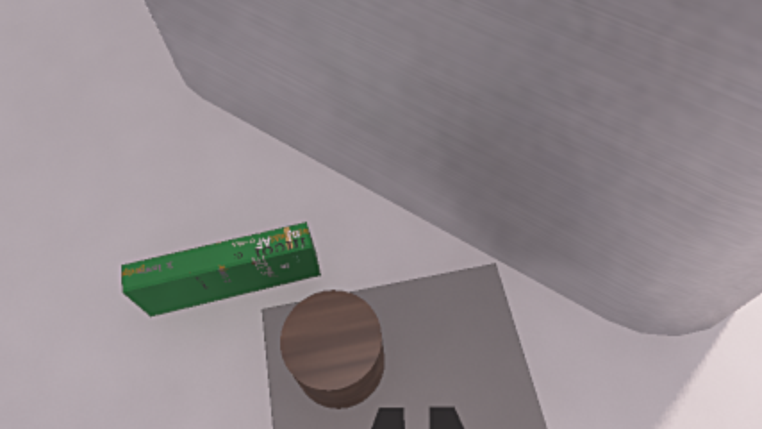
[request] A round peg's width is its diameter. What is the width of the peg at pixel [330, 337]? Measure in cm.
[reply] 2.6
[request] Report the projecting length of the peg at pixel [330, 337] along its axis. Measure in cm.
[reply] 2.5
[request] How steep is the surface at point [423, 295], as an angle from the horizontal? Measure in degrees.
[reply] 0
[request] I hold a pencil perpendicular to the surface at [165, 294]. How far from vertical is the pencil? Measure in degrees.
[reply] 90
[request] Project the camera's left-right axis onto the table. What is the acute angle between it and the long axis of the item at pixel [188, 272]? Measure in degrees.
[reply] 14
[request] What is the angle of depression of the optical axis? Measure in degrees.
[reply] 62
